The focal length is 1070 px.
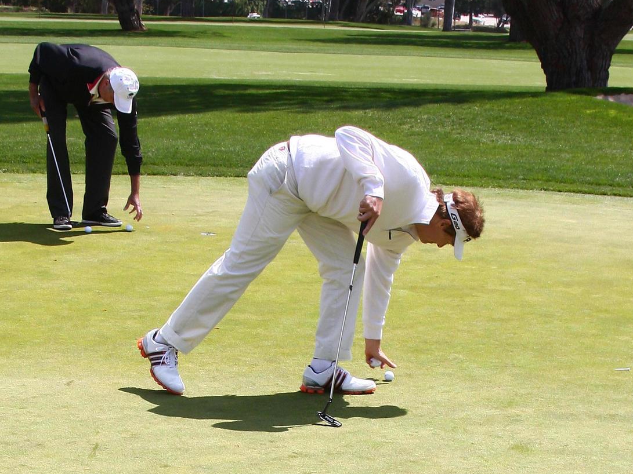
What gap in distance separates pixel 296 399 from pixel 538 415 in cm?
108

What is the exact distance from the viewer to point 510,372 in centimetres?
530

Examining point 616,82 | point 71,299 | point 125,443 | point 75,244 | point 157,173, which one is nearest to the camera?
point 125,443

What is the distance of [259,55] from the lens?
3719 cm

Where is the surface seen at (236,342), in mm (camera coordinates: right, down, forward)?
(-426, 564, 5703)

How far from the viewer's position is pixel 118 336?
225 inches

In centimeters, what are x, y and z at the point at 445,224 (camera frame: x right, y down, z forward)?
(56, -5, 466)

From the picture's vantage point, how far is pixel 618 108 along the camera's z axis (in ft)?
62.5

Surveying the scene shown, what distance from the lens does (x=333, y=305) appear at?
4982 mm

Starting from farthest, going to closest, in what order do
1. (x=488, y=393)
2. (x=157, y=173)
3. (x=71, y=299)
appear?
(x=157, y=173), (x=71, y=299), (x=488, y=393)

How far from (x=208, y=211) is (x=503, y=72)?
25289mm

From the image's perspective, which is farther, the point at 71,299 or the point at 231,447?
the point at 71,299

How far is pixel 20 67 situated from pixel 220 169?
16.5 m

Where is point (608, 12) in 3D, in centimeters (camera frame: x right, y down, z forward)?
(596, -458, 2174)

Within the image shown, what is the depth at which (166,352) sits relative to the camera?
4945mm

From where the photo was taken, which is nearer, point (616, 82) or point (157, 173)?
point (157, 173)

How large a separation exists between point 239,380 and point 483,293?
2357 millimetres

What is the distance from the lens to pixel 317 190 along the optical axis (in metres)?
4.71

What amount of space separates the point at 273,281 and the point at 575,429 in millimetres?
2964

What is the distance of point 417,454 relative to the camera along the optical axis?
4130mm

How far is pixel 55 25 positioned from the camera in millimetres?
52839

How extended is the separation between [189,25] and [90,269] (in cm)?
5355

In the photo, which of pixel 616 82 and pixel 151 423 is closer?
pixel 151 423
